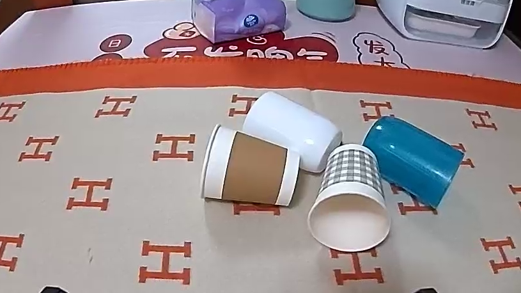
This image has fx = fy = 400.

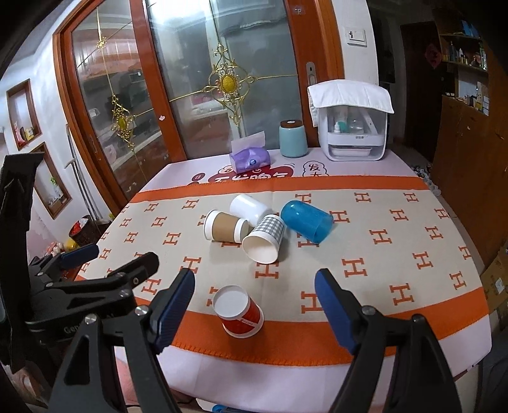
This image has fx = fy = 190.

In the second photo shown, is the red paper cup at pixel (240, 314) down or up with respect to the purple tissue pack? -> Down.
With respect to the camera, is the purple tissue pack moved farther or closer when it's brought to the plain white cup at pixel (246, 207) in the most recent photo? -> Closer.
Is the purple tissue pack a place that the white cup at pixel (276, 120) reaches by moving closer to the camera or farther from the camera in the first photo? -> Farther.
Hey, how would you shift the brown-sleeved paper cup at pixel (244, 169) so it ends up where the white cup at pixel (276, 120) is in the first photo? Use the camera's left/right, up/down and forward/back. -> 3.5 cm right, 5.2 cm up and 4.8 cm forward.
